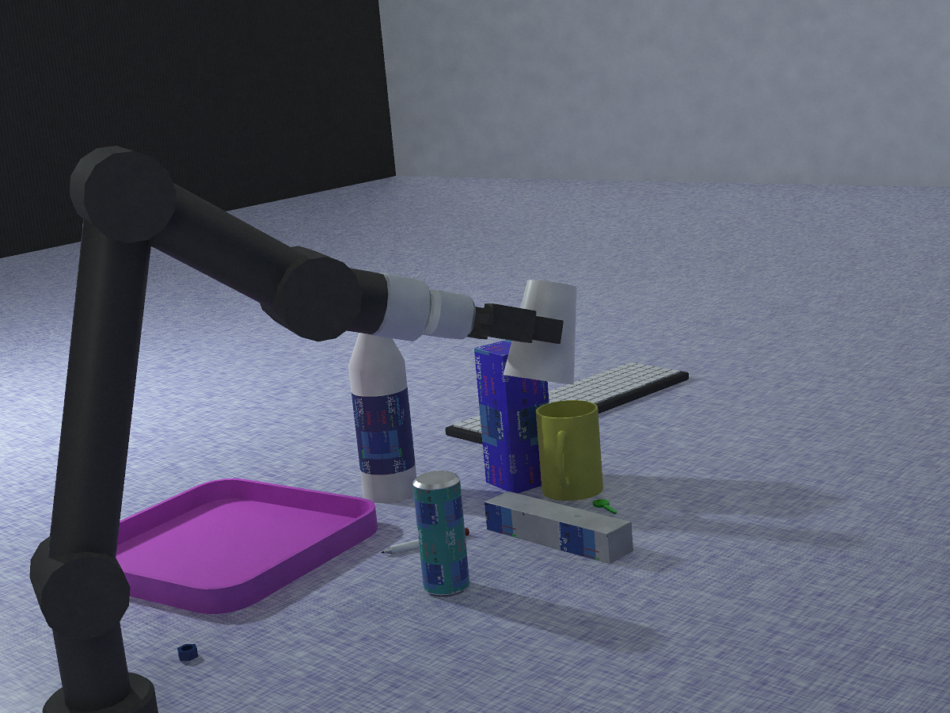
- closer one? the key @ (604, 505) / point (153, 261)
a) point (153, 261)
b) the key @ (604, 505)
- b) the key @ (604, 505)
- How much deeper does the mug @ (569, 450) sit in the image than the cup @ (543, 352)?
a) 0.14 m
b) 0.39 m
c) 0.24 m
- b) 0.39 m
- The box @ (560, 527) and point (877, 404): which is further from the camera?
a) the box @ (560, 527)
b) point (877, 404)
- b) point (877, 404)
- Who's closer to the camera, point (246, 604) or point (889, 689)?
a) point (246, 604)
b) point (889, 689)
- b) point (889, 689)
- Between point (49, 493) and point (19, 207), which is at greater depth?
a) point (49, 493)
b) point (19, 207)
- b) point (19, 207)
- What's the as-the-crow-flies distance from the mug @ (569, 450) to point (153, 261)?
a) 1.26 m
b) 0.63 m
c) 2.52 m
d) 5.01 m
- c) 2.52 m
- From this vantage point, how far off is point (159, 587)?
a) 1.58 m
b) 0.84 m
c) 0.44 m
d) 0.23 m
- a) 1.58 m
